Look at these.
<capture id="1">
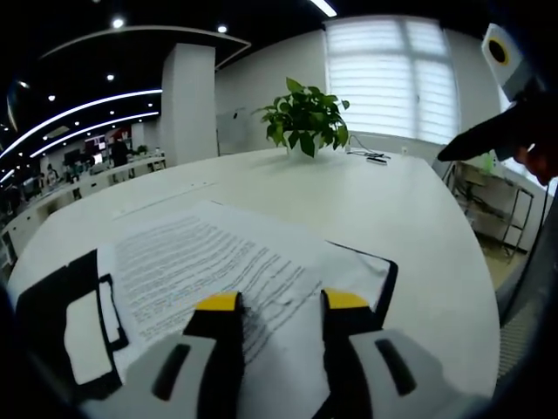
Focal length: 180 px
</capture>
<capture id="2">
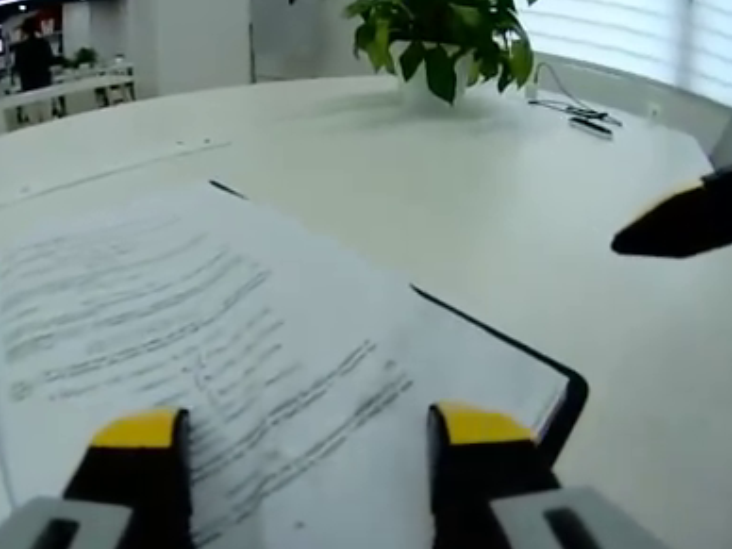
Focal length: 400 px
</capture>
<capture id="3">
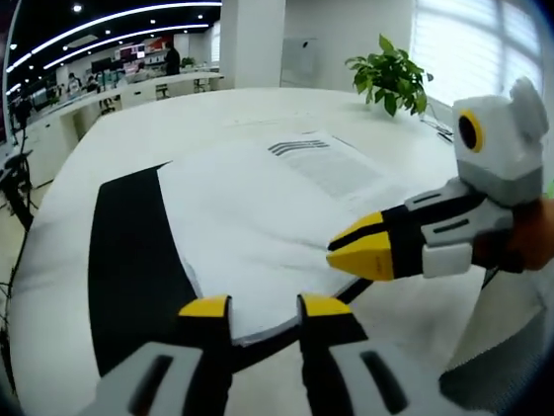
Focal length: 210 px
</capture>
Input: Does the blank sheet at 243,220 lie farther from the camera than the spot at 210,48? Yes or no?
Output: No
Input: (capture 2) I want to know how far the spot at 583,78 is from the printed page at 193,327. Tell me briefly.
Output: roughly 7.6 ft
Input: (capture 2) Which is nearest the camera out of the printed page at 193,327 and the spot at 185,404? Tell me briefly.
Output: The spot at 185,404, I think.
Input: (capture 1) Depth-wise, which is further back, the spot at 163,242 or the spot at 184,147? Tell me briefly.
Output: My answer is the spot at 184,147.
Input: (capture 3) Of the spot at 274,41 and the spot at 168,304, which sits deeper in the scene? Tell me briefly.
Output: The spot at 274,41 is the more distant one.
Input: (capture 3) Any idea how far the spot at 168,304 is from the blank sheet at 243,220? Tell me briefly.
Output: That's roughly 0.4 ft.
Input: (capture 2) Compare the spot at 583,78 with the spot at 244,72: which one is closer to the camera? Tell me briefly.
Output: Going with the spot at 583,78.
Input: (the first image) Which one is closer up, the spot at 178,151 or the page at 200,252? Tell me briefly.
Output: Closer: the page at 200,252
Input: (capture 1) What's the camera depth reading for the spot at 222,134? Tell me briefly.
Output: About 10.8 ft.
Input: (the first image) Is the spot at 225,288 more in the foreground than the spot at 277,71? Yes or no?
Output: Yes
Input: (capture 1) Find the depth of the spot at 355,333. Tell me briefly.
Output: About 0.2 ft from the camera.
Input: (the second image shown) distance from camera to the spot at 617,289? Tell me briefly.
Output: About 0.7 ft from the camera.
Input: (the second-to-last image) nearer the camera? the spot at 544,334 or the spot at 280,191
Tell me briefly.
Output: The closer one is the spot at 544,334.
